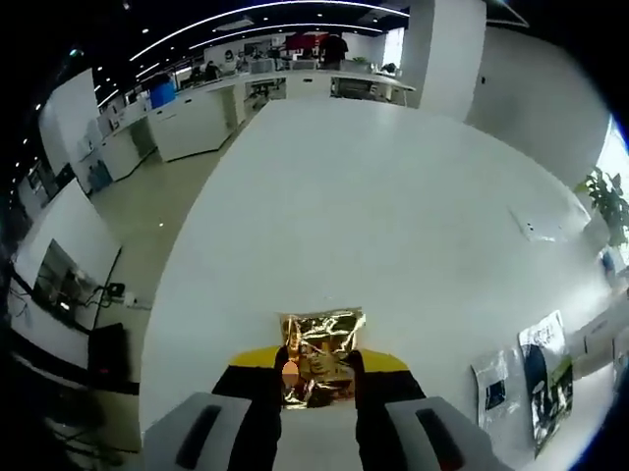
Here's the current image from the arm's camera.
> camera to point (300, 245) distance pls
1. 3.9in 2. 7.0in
2
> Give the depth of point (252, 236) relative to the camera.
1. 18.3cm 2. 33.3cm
1
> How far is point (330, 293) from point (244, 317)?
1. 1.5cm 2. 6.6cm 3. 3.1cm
2
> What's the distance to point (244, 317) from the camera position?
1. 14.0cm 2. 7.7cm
1
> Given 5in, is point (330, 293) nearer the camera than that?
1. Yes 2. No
2
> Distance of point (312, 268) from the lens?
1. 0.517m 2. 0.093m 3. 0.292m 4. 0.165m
4
